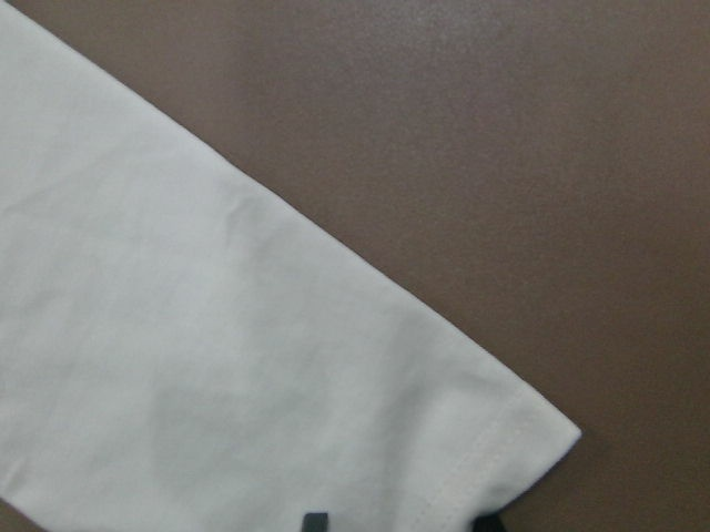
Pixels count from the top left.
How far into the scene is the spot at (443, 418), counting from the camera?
0.147 m

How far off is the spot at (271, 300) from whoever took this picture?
0.155 m

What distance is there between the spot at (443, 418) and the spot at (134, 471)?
0.095 m

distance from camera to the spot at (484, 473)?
0.144 m

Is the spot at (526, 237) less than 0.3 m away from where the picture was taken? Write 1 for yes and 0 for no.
1

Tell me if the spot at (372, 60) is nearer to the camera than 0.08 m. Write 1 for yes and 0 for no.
0

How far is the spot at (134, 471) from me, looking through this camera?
0.156 m

